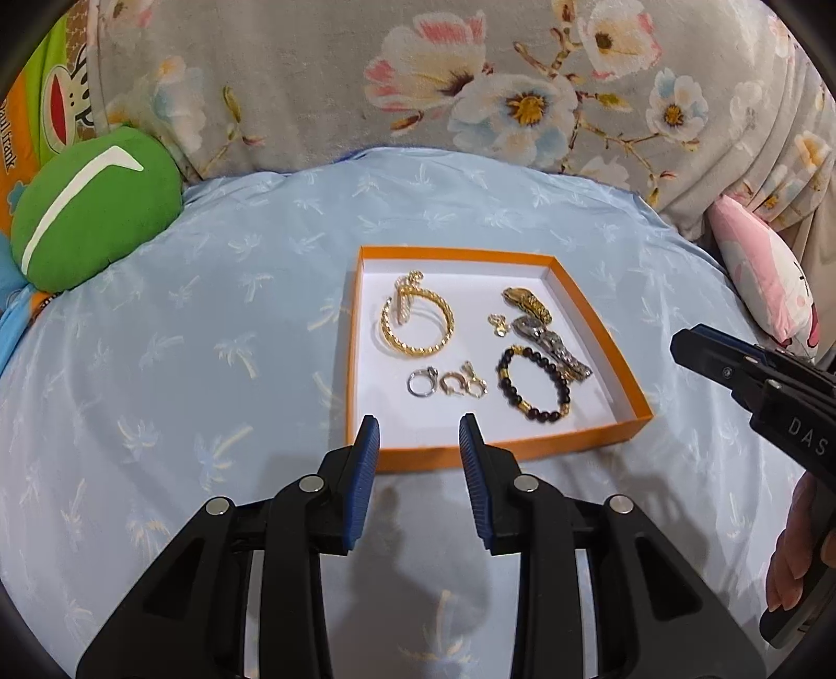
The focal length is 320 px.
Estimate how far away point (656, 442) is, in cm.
19.7
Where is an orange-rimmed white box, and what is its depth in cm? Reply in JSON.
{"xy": [418, 421], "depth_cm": 20.5}
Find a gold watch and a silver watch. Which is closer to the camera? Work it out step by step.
Gold watch: at (528, 303), depth ~ 28.8 cm
Silver watch: at (549, 345), depth ~ 25.6 cm
Compare the depths: 25.6 < 28.8
Closer: silver watch
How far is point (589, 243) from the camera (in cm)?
39.9
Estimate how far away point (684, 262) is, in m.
0.448
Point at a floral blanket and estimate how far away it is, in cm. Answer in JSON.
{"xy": [471, 89], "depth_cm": 38.3}
